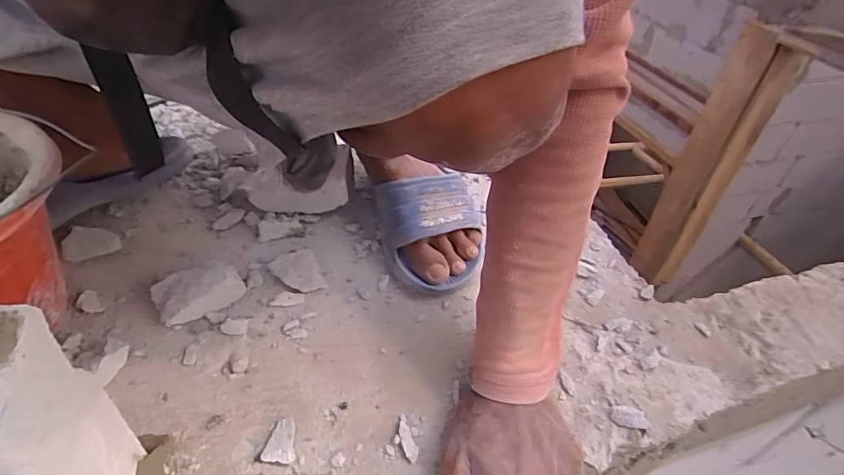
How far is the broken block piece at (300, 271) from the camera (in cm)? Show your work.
Edges: (270, 272), (315, 254)
Real size ≈ 5.1 cm
Apparent size = √((315 − 270)² + (272 − 254)²) = 48 px
Focal length ≈ 470 px
Distance = focal length × real size / apparent size = 470 × 5.1 / 48 = 49.9 cm
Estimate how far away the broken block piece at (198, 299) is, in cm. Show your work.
Edges: (155, 308), (239, 275)
Real size ≈ 8.5 cm
Apparent size = √((239 − 155)² + (308 − 275)²) = 90 px
Distance = focal length × real size / apparent size = 470 × 8.5 / 90 = 44.4 cm
